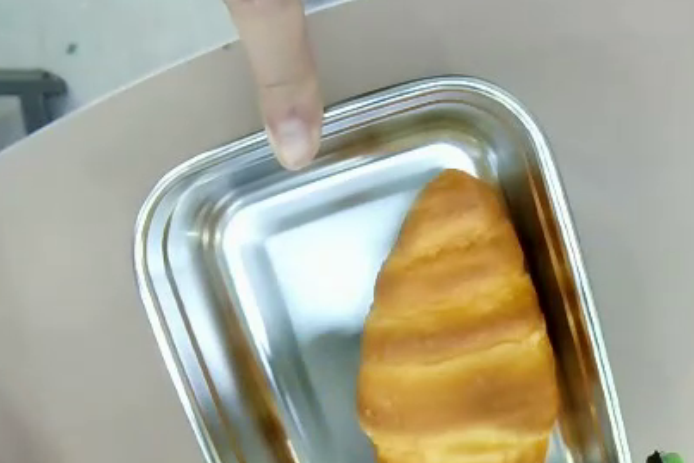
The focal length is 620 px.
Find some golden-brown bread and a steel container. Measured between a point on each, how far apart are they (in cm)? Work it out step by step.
Golden-brown bread: at (458, 367), depth ≈ 19.3 cm
Steel container: at (209, 238), depth ≈ 21.3 cm
Difference across the image ≈ 9.7 cm
Depth difference = 21.3 − 19.3 = 2.0 cm
Total distance = √(difference across the image² + depth difference²) = √(9.7² + 2.0²) = 9.9 cm
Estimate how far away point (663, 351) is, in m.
0.241
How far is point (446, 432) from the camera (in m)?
0.195
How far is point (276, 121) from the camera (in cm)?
15.8
